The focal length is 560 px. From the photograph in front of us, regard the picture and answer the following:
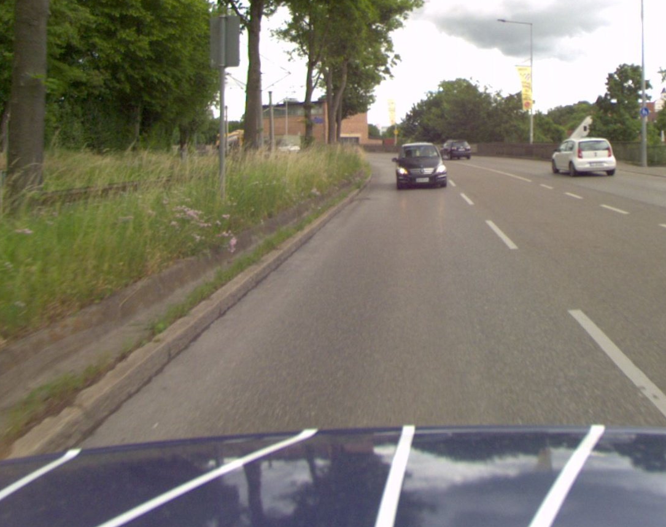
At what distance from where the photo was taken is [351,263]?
26.9 feet

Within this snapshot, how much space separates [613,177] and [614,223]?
37.6ft

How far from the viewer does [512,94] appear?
56.4m

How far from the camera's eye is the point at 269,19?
14.1m

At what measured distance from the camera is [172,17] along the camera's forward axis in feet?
115

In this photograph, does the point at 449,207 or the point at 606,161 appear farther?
the point at 606,161

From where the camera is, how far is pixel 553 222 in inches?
427

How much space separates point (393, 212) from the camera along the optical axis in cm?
1381

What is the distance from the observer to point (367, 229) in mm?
11315

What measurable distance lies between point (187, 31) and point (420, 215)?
3012cm

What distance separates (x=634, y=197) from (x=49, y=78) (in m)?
27.7

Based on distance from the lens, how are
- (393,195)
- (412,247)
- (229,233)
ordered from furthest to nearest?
(393,195), (412,247), (229,233)

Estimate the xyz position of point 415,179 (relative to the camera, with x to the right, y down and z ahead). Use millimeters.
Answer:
(2830, -2817, 18349)

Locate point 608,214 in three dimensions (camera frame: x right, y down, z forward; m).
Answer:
(5.91, -0.99, 11.27)

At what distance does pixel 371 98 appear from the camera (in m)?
43.2

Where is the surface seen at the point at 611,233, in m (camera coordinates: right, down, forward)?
(4.90, -0.49, 9.26)

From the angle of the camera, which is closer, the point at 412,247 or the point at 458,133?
the point at 412,247

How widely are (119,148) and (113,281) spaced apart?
3426cm

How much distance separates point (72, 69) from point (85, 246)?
27044 millimetres

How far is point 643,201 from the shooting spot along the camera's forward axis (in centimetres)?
1305

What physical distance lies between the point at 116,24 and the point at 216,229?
31.7 metres

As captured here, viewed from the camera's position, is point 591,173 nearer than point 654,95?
Yes

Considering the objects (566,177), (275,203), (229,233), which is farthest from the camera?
(566,177)
